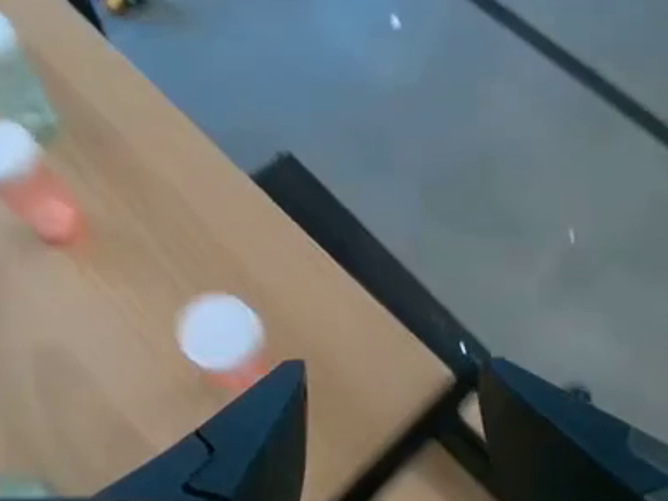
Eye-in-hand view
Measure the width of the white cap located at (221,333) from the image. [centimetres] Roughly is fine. 3 cm.
